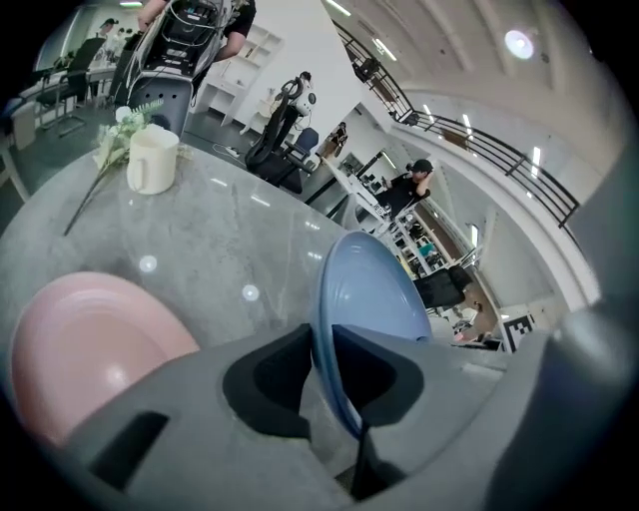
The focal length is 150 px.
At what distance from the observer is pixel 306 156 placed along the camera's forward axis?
9.589ft

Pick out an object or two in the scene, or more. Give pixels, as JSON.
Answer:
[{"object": "pink plate", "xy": [80, 349]}]

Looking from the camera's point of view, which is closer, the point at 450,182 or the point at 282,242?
the point at 282,242

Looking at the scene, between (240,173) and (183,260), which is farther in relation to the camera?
(240,173)

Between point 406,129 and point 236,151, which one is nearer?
point 236,151

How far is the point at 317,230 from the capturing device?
472mm

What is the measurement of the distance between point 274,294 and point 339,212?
0.744m

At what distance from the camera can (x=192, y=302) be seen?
0.516 feet

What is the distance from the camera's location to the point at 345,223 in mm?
882

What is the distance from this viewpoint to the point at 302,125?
103.64 inches

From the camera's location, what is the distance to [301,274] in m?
0.320

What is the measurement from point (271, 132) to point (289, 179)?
0.429 meters

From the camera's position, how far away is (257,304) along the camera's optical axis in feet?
0.723

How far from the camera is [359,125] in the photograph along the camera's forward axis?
4467mm

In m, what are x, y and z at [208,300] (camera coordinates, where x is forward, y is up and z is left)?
(0.173, -0.070, 0.153)

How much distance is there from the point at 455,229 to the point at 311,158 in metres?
3.232

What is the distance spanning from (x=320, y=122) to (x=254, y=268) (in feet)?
12.091

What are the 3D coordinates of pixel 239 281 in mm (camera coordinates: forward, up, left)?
(222, -51, 129)
